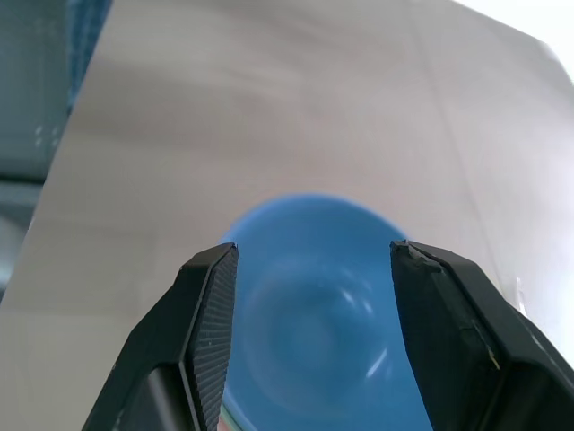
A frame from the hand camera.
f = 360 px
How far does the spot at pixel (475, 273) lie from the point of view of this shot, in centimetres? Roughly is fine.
7 centimetres from the camera.

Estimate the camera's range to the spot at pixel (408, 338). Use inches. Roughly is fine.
Around 3 inches.

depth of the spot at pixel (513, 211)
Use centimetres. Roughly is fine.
Looks like 40 centimetres.

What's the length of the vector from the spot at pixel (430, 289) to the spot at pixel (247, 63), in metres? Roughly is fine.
Just about 0.32 metres.

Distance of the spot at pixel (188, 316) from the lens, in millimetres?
Somewhere near 64 millimetres.

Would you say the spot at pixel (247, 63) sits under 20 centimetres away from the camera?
Nope

